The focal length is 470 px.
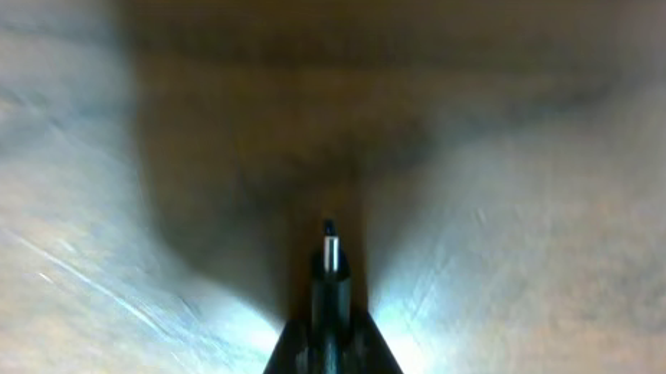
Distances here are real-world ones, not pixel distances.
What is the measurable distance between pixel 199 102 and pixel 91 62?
16mm

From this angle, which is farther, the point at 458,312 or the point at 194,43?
the point at 458,312

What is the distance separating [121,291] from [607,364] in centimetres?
10.5

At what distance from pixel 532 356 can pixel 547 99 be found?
0.195ft

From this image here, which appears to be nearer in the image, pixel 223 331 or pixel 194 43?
pixel 194 43

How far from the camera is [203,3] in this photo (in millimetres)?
63

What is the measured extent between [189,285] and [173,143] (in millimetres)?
30

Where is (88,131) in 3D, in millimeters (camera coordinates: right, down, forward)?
(-38, -9, 72)

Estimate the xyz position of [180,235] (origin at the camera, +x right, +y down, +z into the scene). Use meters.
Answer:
(-0.027, 0.009, 0.082)

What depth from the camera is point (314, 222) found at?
0.270ft

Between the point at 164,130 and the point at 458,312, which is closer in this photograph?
the point at 164,130

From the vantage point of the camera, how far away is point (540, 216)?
84mm

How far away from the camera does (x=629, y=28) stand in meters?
0.068

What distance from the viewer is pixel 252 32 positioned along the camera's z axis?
66mm

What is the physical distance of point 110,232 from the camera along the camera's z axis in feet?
0.267

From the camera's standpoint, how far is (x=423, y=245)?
3.40 inches

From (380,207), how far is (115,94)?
4.6 centimetres

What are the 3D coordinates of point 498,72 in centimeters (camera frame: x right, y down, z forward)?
(2.5, -1.7, 7.1)

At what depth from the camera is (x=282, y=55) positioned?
2.66 inches

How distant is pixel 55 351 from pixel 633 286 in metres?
0.119

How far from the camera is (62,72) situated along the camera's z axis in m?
0.067
